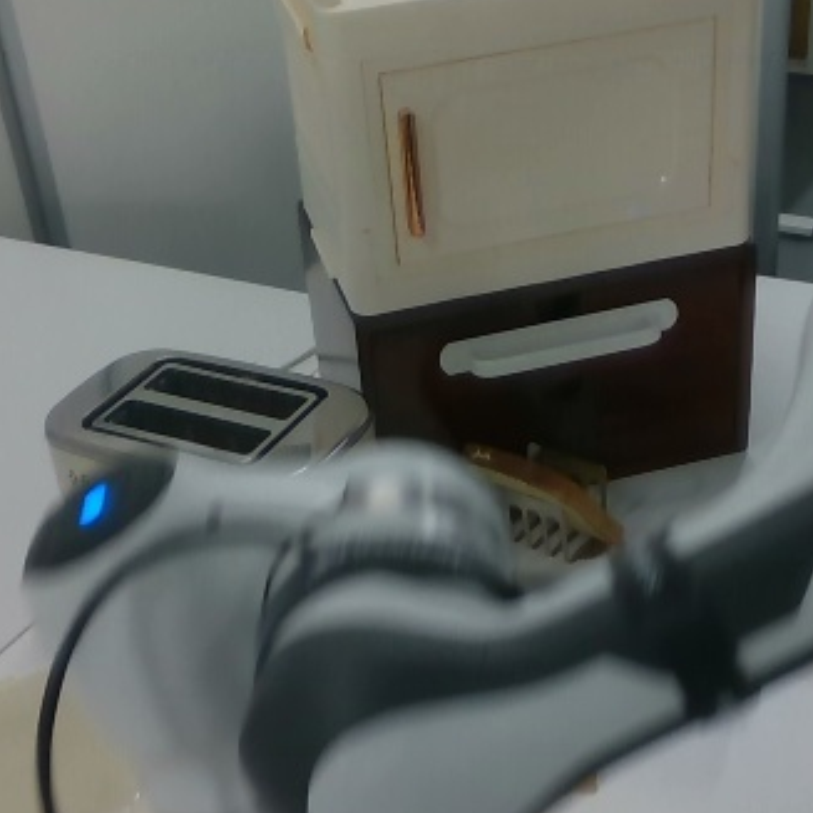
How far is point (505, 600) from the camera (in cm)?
51.3
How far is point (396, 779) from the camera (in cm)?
45.6
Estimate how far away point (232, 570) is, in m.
0.545
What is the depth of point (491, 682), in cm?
45.8
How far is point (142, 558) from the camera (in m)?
0.525
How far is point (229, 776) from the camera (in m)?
0.570
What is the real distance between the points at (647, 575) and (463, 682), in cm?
6.4
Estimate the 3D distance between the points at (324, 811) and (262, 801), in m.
0.032
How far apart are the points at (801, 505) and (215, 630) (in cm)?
21.3
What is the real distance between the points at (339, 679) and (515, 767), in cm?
6.0
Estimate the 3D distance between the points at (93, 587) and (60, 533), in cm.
2.7
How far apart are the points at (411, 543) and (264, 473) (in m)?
0.068
